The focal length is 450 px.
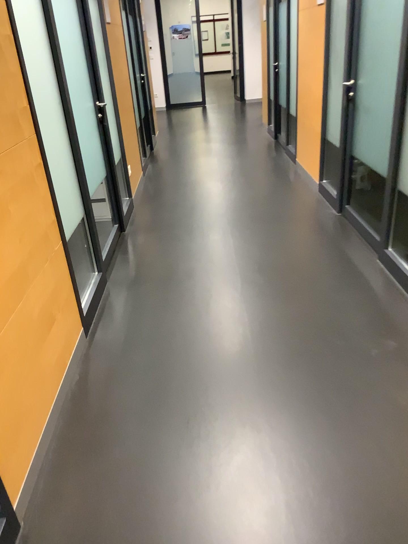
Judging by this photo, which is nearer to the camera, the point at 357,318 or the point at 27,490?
the point at 27,490

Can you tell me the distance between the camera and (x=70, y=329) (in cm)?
218

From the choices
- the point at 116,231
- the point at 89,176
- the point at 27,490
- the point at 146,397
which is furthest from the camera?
the point at 116,231

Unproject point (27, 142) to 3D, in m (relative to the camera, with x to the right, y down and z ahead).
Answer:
(-0.68, -0.48, 1.75)

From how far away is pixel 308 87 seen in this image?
4.18 meters

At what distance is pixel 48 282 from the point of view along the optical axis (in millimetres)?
1918

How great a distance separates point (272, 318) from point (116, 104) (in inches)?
101

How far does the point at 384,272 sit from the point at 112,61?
283cm

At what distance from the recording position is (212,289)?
280 centimetres

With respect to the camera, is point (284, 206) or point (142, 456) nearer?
point (142, 456)

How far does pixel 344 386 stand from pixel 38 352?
4.17 feet

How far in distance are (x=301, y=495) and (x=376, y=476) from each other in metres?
0.27

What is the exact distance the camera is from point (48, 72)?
7.15ft

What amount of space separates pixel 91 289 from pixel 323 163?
2541mm

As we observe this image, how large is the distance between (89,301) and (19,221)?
105 centimetres

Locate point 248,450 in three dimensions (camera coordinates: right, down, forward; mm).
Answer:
(169, 685, 1676)

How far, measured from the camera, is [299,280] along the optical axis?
2801 mm

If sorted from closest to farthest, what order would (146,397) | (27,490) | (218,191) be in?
1. (27,490)
2. (146,397)
3. (218,191)

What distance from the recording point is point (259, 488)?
1534mm

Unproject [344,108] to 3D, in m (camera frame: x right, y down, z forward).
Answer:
(1.06, -1.18, 3.38)

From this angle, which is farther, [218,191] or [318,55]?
[218,191]

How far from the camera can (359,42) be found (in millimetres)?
3158

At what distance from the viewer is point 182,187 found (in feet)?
15.8
